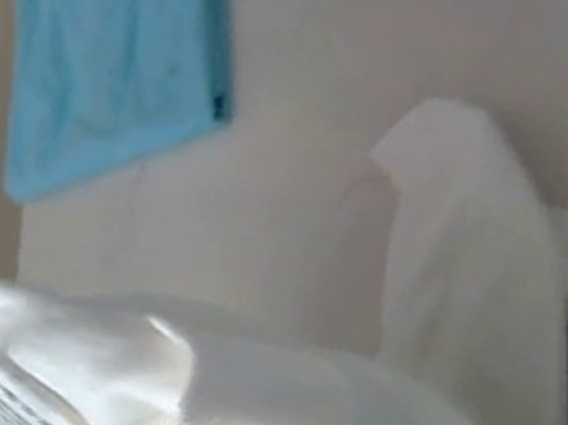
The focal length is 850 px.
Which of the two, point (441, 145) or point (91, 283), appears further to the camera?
point (91, 283)

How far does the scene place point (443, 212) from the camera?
382 millimetres

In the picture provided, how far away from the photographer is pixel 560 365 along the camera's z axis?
32.8cm

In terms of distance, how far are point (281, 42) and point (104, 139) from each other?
0.177 meters

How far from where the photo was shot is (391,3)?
456mm

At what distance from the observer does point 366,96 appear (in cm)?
46.2

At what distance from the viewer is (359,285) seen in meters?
0.449

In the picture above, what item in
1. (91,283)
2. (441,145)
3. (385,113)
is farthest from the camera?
(91,283)

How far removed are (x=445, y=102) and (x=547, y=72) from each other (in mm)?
53

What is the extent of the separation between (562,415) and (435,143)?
0.140 metres

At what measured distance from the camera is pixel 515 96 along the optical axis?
388mm

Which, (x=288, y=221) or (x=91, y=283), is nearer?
(x=288, y=221)

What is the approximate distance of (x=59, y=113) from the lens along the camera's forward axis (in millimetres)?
700

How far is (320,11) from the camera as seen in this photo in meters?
0.499

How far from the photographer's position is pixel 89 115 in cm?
66.0

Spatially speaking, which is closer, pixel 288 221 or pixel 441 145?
pixel 441 145

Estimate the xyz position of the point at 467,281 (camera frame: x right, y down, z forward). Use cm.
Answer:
(8.1, 3.0, 36.8)

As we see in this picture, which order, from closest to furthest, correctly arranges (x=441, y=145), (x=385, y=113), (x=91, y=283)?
(x=441, y=145), (x=385, y=113), (x=91, y=283)

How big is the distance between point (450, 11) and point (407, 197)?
3.83 inches

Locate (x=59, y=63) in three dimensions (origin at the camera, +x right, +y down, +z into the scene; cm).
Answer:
(-18.0, -12.1, 71.2)

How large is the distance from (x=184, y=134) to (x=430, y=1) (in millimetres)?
203

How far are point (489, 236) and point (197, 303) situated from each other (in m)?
0.244

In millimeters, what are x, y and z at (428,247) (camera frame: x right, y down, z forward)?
(67, 16, 386)
